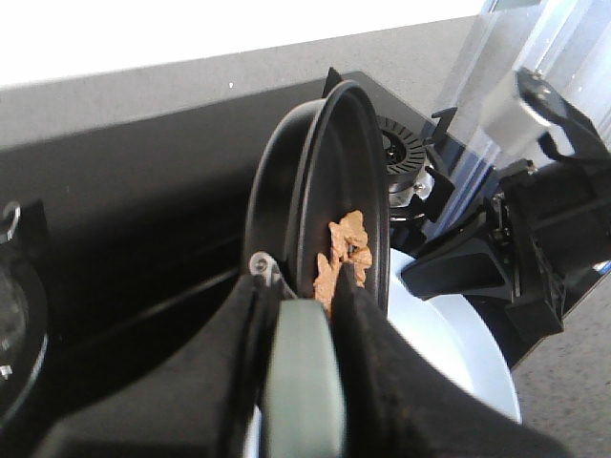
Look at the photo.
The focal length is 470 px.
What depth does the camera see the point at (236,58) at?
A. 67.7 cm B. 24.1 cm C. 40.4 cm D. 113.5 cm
A.
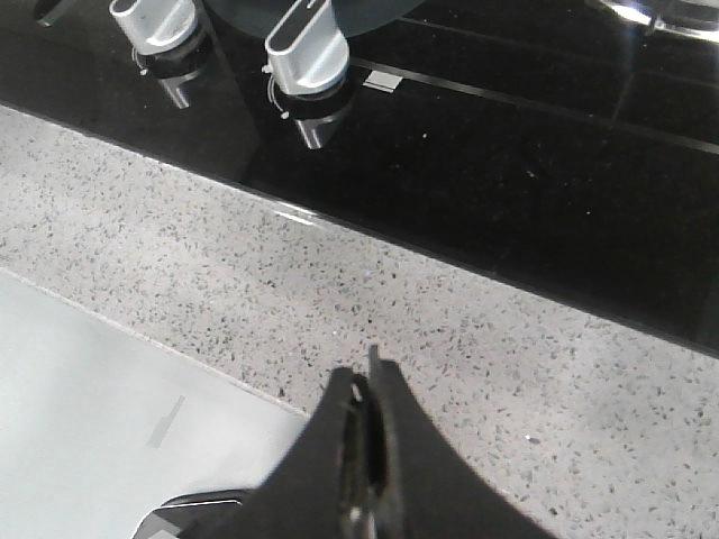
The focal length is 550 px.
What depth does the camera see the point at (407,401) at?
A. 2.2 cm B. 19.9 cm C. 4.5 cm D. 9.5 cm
D.
